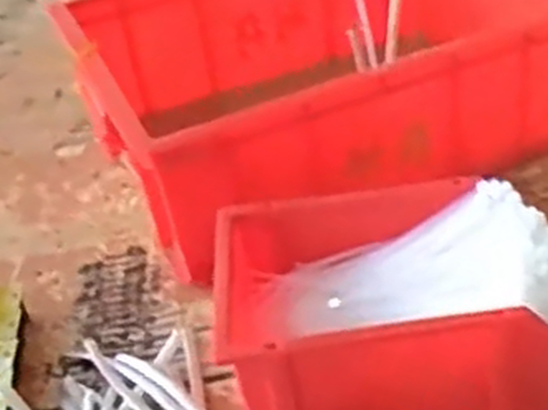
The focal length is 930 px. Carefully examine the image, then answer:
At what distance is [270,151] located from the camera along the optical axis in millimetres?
743

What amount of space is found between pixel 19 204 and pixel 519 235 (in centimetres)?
51.1

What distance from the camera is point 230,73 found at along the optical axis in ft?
3.382

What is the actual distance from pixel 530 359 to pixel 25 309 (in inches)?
16.13

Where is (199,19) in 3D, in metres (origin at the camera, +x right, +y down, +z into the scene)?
(-0.074, -0.190, 0.978)

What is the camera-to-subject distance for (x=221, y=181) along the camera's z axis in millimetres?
736

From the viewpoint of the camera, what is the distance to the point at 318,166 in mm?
786

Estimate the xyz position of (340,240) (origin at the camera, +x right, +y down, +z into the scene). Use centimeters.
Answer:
(4.9, 2.6, 68.1)

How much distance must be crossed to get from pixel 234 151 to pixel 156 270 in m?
0.148

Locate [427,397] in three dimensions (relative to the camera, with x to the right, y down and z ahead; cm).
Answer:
(9.9, 12.4, 59.0)

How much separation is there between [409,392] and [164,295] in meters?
0.269

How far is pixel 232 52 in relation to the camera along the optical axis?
1.012 metres

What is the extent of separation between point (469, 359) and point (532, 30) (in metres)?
0.357

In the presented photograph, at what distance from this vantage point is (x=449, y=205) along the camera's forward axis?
656 millimetres

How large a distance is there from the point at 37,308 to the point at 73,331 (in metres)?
0.041

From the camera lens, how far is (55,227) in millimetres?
895

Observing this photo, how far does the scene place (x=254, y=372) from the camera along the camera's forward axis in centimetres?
56.4

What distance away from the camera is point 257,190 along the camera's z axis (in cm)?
76.7
